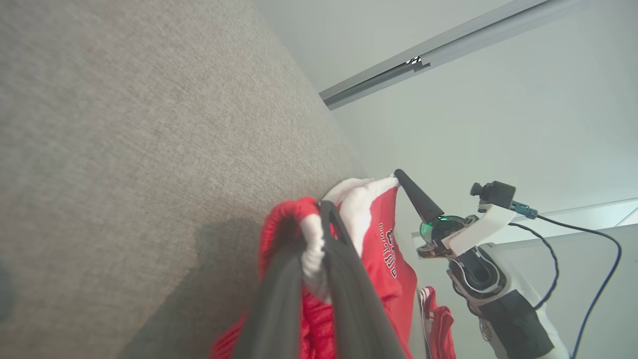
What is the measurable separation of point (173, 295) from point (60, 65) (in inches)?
3.47

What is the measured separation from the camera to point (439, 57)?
54.5 centimetres

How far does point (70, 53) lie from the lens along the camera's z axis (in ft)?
0.26

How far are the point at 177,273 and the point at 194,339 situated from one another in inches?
1.08

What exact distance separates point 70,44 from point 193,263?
0.297ft

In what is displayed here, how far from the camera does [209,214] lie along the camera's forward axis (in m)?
0.12

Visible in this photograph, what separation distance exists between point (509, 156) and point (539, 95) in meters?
0.26

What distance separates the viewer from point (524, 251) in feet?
3.64

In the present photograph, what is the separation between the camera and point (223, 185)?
0.13m

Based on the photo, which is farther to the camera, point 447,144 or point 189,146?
point 447,144

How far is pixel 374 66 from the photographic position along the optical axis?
56.3 cm

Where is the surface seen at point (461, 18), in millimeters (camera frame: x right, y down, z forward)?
(282, -341, 471)

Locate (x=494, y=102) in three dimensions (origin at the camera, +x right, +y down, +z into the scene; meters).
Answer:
(0.466, -0.234, 0.637)

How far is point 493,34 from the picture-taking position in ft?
1.65

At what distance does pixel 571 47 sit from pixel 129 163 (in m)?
0.81

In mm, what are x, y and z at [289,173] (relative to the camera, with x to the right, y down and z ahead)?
(-22, -13, 189)

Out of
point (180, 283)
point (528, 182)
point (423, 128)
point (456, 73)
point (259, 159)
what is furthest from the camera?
point (528, 182)

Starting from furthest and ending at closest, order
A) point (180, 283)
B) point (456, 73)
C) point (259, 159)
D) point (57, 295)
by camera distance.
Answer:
point (456, 73)
point (259, 159)
point (180, 283)
point (57, 295)

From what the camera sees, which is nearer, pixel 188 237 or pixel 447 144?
pixel 188 237

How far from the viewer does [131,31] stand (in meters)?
0.10

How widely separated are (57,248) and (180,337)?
0.05 meters

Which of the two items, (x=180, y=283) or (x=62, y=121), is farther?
(x=180, y=283)

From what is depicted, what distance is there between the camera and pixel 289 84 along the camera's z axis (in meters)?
0.24
